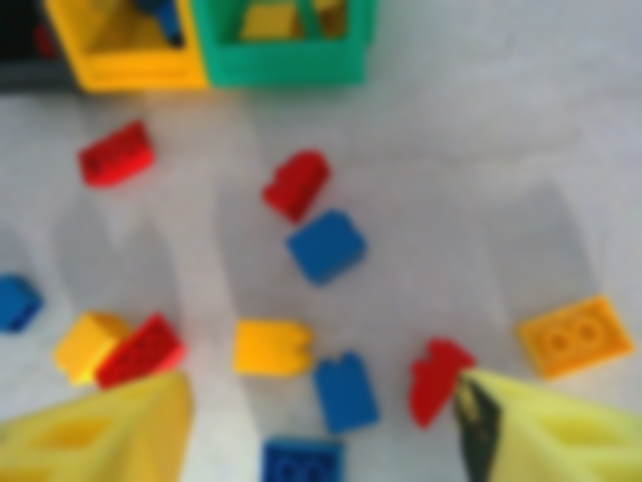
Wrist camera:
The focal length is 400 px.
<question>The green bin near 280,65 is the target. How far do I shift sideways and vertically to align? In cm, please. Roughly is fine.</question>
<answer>Left 3 centimetres, up 6 centimetres</answer>
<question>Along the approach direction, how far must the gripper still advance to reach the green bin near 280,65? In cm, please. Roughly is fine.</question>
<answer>24 centimetres</answer>
